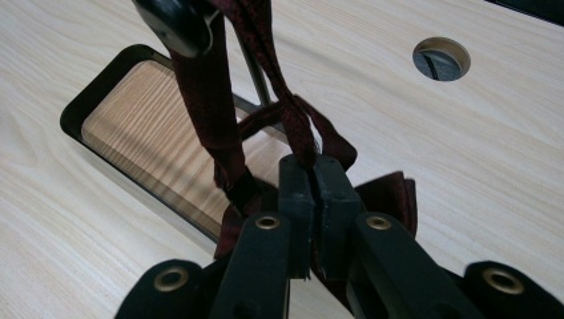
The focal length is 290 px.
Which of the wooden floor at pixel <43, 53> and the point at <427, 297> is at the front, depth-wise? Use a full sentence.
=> In the comparison between the wooden floor at pixel <43, 53> and the point at <427, 297>, the closer to the camera is the point at <427, 297>.
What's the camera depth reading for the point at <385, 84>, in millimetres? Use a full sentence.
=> The camera is separated from the point at <385, 84> by 255 millimeters.
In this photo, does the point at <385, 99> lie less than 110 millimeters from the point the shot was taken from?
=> No.
